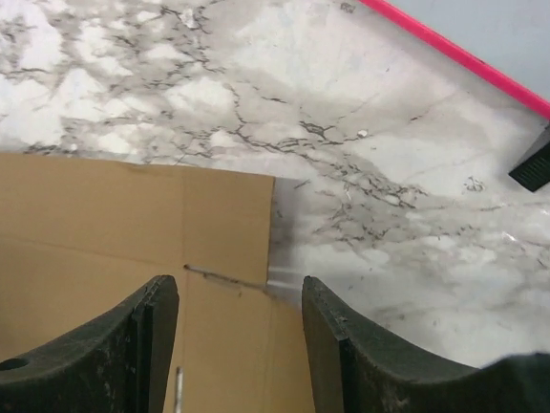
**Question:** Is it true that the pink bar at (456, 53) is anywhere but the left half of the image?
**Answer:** yes

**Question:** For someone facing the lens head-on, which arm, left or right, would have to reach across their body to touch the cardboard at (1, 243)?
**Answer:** left

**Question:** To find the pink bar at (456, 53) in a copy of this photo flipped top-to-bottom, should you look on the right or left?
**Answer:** right

